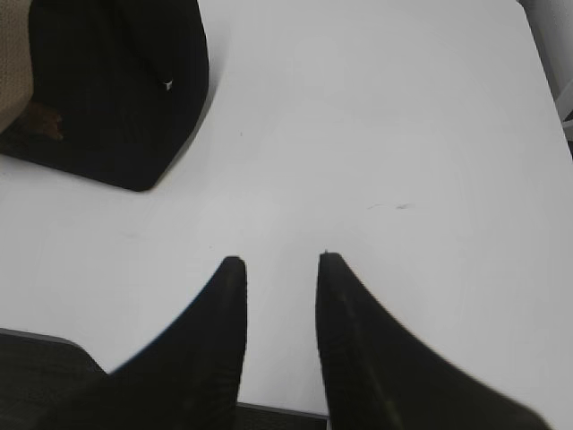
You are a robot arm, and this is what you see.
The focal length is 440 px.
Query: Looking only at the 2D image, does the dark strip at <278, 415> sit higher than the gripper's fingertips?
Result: No.
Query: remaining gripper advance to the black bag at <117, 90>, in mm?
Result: About 243 millimetres along the axis.
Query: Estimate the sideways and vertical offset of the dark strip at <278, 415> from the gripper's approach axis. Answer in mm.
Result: You'd move 2 millimetres left and 196 millimetres down.
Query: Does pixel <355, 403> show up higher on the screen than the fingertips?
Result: No.
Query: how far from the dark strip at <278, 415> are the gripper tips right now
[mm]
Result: About 231 millimetres straight-line.
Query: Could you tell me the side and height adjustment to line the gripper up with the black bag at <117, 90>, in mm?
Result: Move 122 millimetres left and 10 millimetres up.
